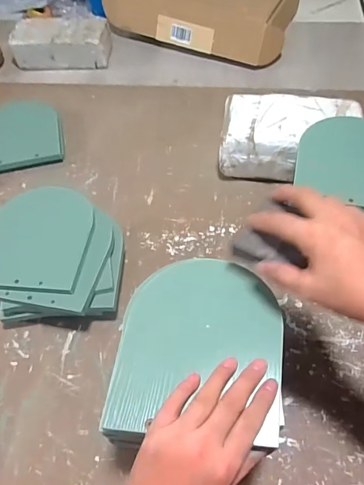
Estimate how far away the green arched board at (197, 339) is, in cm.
35.5
